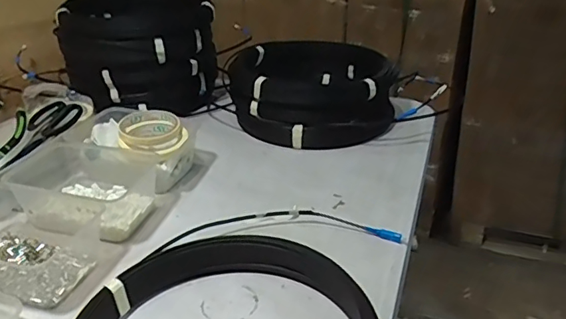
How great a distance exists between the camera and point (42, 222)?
63.8 cm

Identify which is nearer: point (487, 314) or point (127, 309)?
point (127, 309)

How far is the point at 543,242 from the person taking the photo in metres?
1.611

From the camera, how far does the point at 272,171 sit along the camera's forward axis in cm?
75.6

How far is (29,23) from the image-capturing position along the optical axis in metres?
1.090

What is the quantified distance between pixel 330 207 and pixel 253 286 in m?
0.174

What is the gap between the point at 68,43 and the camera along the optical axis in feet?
2.776

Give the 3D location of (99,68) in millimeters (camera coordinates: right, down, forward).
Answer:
(-309, -154, 845)

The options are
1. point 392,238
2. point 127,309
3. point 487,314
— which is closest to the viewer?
point 127,309

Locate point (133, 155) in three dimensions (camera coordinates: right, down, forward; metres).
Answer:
(-0.205, -0.006, 0.687)

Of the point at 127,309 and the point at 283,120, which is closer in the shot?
the point at 127,309

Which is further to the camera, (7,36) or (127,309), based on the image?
(7,36)

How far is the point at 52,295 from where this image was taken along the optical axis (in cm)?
53.5

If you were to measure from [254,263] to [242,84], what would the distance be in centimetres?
36.8

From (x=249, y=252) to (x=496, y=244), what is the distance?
1.350 meters

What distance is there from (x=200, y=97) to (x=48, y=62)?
427 millimetres

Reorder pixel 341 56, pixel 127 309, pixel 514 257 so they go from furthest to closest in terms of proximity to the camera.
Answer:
pixel 514 257, pixel 341 56, pixel 127 309

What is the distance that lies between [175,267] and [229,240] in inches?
2.83

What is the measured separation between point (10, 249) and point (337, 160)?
456 millimetres

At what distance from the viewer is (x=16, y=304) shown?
0.524 meters

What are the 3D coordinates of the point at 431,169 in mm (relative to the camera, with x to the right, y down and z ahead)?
(477, 31, 1612)

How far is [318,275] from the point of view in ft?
1.723

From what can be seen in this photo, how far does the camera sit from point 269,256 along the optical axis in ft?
1.794
